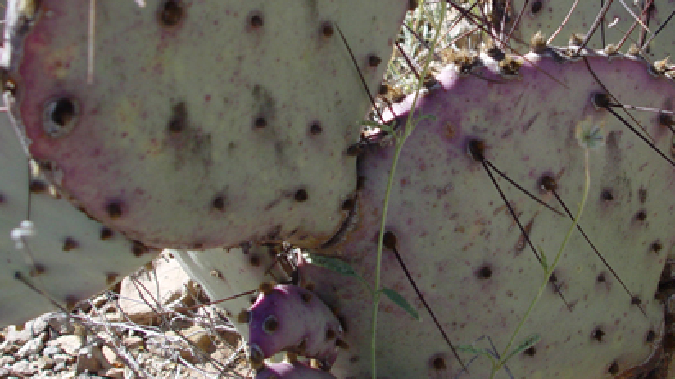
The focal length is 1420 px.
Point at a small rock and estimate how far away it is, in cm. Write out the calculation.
Location: (153, 291)
Opposite edges: (123, 312), (182, 271)
Size in pixels = √((182 - 123)² + (312 - 271)²) = 72 px
Physical size ≈ 3.3 cm
Depth = focal length × physical size / size in pixels = 1420 × 3.3 / 72 = 65.1 cm
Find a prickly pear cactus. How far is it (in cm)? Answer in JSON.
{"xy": [213, 22], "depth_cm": 41.7}
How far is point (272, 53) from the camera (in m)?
0.43
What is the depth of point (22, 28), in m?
0.38
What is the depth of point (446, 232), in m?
0.48
